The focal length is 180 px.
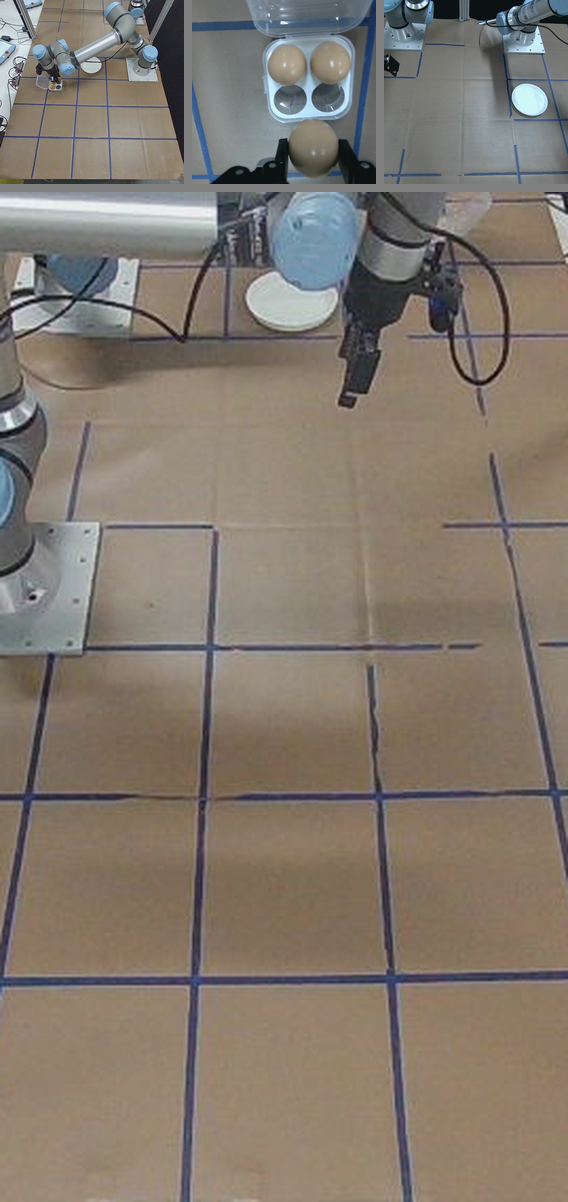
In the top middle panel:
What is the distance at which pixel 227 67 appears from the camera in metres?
0.24

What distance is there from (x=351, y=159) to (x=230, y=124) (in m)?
0.20

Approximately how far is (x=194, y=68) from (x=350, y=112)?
0.22 meters

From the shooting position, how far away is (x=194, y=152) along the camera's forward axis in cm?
28.7

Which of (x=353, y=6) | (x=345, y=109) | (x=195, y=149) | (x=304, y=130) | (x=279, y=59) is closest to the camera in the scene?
(x=304, y=130)

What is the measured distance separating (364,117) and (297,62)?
0.468 feet

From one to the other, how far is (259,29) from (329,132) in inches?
5.70

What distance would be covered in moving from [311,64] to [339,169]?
0.633ft

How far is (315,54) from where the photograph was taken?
18.2 centimetres

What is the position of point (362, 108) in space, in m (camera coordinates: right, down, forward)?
(0.112, 0.023, 0.246)

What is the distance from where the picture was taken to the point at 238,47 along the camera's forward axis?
0.743ft

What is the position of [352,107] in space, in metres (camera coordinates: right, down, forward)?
(0.097, 0.022, 0.246)

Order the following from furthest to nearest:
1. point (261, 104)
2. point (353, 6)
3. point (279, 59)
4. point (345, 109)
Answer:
point (261, 104) → point (345, 109) → point (353, 6) → point (279, 59)

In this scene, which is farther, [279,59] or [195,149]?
[195,149]

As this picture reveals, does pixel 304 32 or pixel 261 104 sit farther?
pixel 261 104

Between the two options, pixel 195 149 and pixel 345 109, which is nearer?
pixel 345 109

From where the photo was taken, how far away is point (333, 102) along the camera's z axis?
0.740ft

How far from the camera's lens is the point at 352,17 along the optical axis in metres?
0.20

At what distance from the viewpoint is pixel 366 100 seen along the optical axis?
0.24 m

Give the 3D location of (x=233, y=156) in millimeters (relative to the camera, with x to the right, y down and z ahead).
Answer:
(-79, 101, 286)

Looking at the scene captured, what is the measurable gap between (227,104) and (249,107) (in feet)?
0.10

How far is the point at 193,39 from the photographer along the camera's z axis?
0.743 feet

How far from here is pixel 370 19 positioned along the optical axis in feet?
0.67
